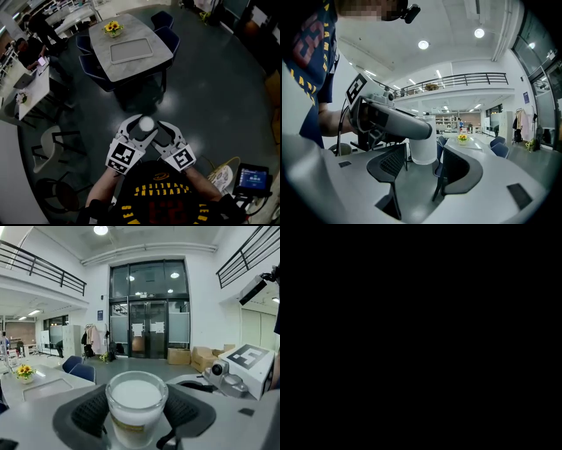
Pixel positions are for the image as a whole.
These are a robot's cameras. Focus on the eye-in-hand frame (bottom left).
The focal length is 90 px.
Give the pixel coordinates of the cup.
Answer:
(136, 409)

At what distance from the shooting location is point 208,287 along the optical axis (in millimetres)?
3149

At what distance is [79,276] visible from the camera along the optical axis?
3.626 meters

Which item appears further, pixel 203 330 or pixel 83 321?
pixel 83 321

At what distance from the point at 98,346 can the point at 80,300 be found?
7.329ft

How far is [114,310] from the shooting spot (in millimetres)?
4283

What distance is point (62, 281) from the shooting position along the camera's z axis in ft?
8.994

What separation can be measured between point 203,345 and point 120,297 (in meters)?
4.077

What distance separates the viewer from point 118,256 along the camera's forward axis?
11.914ft

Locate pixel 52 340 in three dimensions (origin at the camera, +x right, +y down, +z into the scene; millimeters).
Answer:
(-5894, 164, 4953)

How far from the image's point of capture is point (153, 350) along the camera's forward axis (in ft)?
13.291

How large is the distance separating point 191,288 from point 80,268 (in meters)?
5.200

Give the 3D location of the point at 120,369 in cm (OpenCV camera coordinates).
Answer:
(-65.9, 104.9, 298.8)

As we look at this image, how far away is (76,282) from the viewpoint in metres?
3.404

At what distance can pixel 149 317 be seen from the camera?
3992mm

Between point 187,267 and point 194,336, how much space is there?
2.929 meters

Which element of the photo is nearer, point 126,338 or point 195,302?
point 195,302

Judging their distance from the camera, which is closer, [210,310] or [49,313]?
[210,310]
